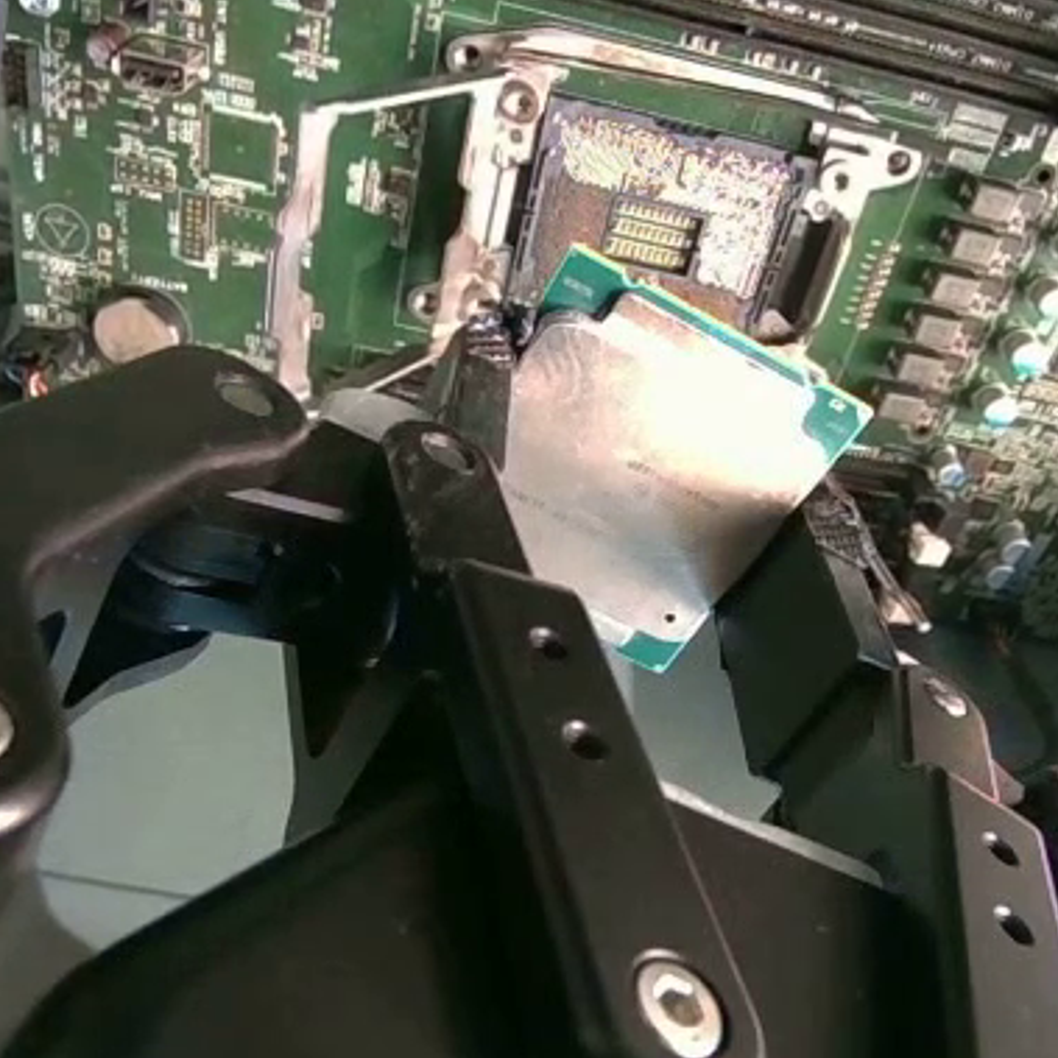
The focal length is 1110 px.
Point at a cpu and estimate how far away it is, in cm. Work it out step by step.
Location: (668, 467)
Edges: (521, 349), (764, 547)
Size in pixels = √((764 − 521)² + (547 − 349)²) = 313 px
Actual size ≈ 4.1 cm
Depth = focal length × actual size / size in pixels = 1110 × 4.1 / 313 = 14.5 cm
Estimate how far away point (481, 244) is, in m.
0.243
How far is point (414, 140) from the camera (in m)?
0.238
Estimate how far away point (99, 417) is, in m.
0.094
